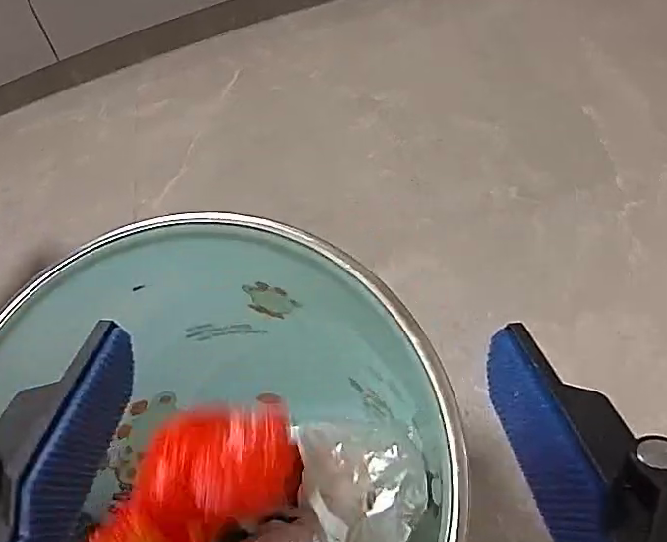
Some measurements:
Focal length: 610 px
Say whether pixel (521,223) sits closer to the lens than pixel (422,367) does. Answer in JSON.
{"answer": false}
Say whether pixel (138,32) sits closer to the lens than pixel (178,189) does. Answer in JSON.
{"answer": false}
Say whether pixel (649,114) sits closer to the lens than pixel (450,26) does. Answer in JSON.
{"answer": true}
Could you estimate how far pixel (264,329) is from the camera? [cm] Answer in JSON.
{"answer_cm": 30.1}
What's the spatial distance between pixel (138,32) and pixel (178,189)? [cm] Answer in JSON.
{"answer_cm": 39.9}
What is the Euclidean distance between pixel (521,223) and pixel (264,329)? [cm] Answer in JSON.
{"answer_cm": 51.3}
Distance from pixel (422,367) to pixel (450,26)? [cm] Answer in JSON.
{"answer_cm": 94.3}
